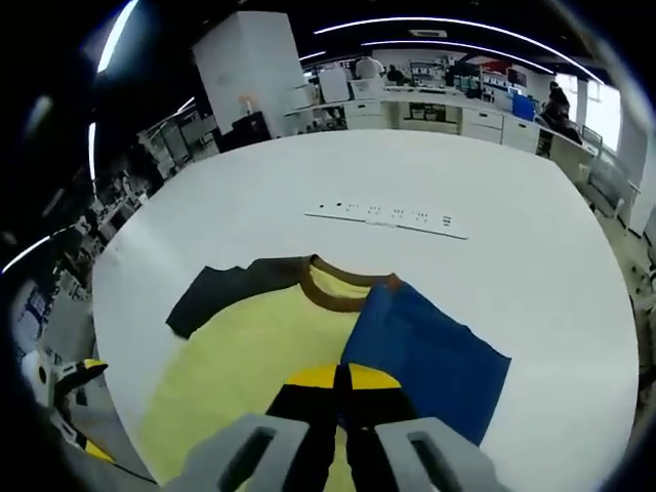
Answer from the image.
Question: Estimate depth: the blue sleeve at column 425, row 359. (Unit: mm)
Answer: 194

Question: distance from camera to the brown collar at column 333, row 292 in mm?
Answer: 270

Question: distance camera pixel column 160, row 233
(Unit: mm)
Answer: 560

Question: At what distance from the camera does pixel column 417, row 345 appear in mm?
Answer: 206

